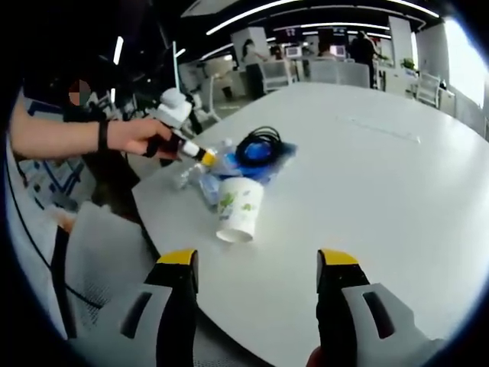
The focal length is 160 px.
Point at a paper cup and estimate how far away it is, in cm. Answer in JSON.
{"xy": [240, 193], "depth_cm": 22.8}
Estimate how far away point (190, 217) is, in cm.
29.3
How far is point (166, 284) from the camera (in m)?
0.06
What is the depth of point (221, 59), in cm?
353.2
